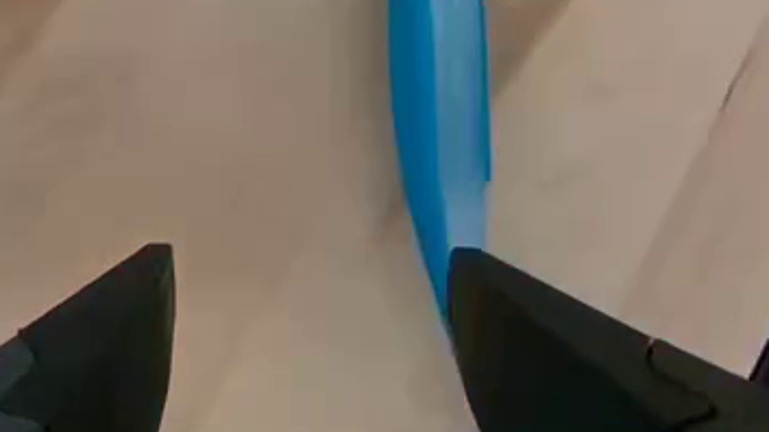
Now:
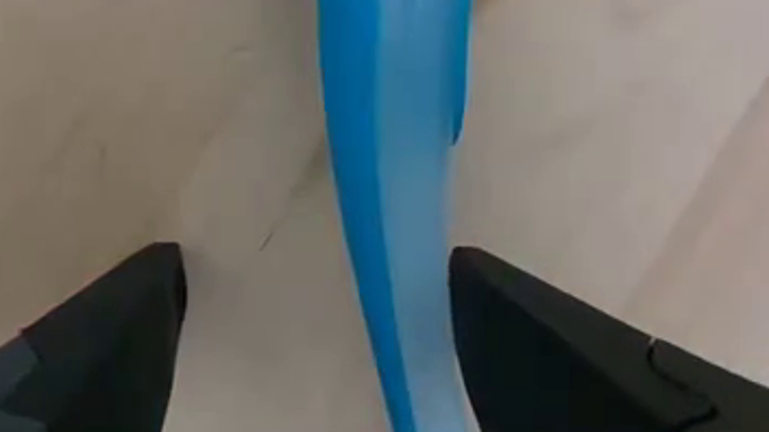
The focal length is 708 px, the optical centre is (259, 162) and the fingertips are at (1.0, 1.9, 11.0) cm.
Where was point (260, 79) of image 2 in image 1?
[347, 155]
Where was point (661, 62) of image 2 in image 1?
[620, 127]
